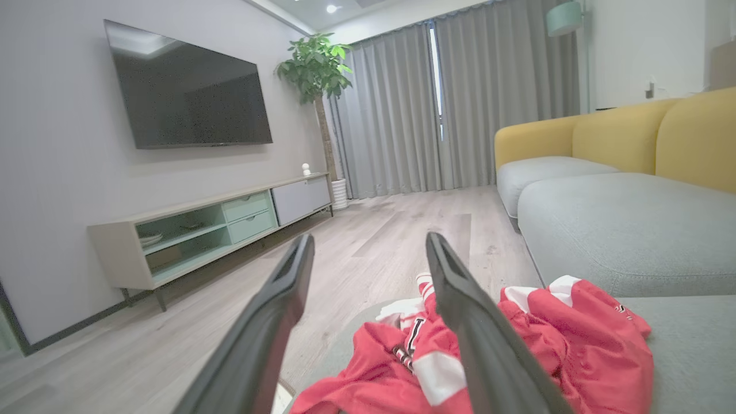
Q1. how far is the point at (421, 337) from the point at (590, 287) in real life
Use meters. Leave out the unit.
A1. 0.24

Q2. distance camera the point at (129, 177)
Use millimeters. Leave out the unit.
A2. 1624

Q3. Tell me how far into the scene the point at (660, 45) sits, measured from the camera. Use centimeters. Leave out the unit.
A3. 158

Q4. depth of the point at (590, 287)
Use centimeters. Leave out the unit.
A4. 35

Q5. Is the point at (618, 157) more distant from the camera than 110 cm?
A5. yep

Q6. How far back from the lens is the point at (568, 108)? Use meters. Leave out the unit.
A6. 3.04

